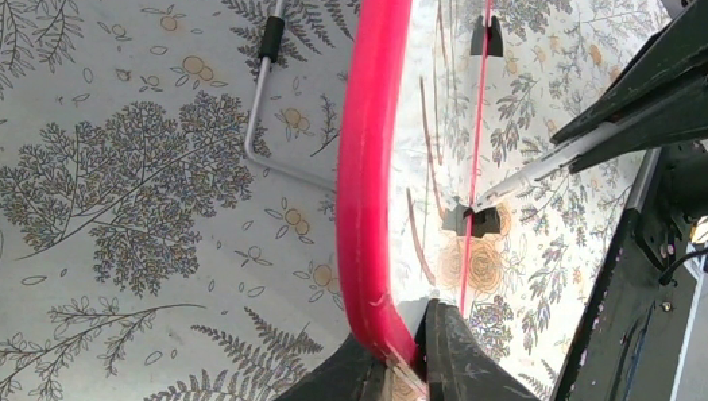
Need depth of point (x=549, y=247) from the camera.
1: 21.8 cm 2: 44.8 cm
2
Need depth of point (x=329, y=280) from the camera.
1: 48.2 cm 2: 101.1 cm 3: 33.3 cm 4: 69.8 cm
3
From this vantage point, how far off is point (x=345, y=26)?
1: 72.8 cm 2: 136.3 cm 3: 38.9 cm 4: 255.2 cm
3
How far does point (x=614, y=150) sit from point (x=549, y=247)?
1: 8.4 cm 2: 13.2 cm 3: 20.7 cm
3
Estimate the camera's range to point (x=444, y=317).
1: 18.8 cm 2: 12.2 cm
2
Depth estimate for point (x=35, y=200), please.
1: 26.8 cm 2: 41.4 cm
1
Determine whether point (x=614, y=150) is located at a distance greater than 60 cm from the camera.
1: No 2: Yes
1
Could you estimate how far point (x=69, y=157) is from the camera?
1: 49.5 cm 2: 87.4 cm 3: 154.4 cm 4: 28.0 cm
4
